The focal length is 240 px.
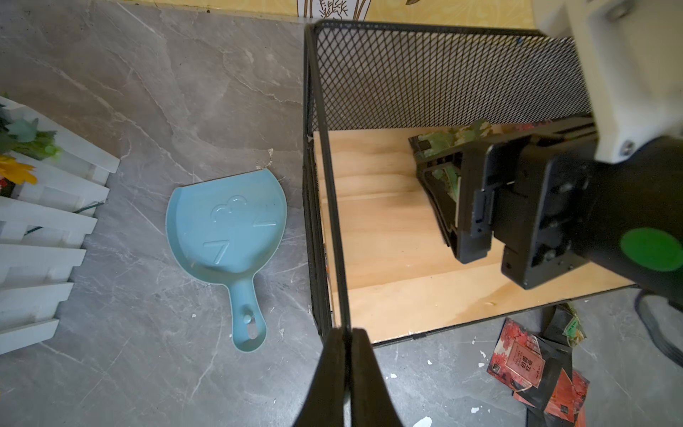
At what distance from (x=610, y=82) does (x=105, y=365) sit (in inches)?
17.86

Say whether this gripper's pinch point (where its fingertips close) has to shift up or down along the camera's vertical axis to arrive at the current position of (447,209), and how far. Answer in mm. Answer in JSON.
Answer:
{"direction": "up", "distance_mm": 50}

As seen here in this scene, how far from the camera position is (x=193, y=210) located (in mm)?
310

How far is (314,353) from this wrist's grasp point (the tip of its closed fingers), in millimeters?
242

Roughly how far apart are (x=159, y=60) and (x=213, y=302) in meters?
0.33

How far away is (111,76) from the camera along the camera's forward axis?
0.33m

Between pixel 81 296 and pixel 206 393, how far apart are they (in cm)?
18.0

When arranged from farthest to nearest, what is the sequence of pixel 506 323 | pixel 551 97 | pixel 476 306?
pixel 506 323, pixel 551 97, pixel 476 306

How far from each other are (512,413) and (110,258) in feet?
1.83

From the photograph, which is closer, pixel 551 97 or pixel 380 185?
pixel 380 185

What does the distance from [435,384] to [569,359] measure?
218 mm

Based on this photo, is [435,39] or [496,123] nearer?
[435,39]

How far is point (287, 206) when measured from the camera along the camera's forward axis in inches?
13.13

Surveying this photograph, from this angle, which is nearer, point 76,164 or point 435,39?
point 435,39

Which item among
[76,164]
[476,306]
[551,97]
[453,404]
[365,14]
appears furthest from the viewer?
[365,14]

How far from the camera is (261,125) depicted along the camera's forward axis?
0.35m

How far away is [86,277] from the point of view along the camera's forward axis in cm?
28.1

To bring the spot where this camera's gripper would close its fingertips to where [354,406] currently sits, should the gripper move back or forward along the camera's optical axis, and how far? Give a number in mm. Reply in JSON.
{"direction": "back", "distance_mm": 33}

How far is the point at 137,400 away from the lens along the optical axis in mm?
264

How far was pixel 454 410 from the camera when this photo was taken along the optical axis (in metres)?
0.32

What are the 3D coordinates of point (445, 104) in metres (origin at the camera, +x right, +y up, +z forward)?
(0.082, 0.077, 0.189)

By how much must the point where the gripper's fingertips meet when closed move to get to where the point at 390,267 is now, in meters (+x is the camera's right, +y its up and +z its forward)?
(0.034, 0.012, 0.071)

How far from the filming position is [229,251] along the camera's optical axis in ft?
1.01

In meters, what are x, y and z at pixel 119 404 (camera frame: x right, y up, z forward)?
(-0.244, -0.202, 0.261)

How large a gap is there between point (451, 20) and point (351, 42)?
0.47 m

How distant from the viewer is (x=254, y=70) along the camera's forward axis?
36.7 cm

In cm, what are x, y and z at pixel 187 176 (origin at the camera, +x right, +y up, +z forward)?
(-20.7, 3.9, 32.0)
